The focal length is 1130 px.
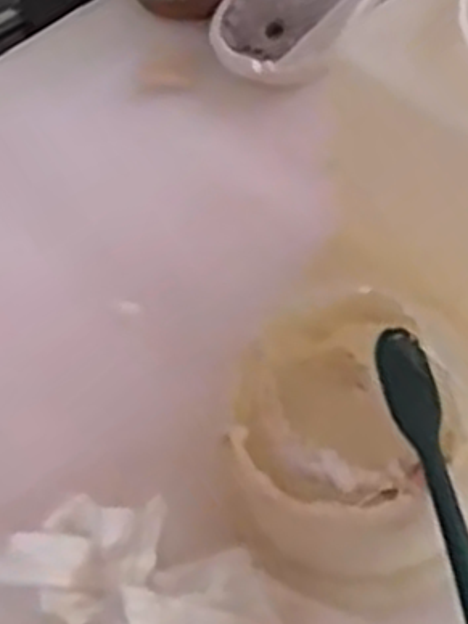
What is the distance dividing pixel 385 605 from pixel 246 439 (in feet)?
0.191

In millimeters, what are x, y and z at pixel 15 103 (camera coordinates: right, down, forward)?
(-89, -86, 466)

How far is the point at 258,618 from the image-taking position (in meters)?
0.320

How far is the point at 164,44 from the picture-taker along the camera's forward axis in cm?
46.7

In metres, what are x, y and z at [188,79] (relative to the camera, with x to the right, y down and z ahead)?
(-0.018, -0.093, 0.451)

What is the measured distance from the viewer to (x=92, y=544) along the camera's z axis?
0.341 metres

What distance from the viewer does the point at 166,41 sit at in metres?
0.469

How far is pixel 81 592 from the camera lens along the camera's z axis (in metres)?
0.334

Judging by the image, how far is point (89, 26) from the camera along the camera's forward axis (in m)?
0.489

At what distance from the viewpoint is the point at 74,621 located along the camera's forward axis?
331 millimetres

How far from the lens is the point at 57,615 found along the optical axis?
1.087 feet

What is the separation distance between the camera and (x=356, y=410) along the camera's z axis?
13.02 inches

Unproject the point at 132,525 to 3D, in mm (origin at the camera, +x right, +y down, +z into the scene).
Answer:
(-29, 61, 339)
